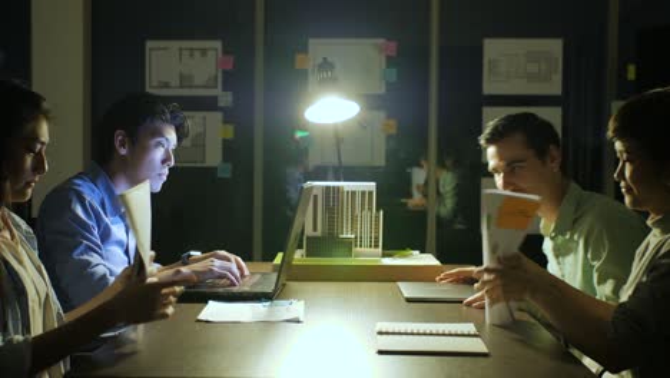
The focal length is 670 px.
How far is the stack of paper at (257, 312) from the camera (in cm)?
172.4
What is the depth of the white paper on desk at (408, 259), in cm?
249.4
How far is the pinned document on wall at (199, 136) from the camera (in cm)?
376.2
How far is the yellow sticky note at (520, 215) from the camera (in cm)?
138.6
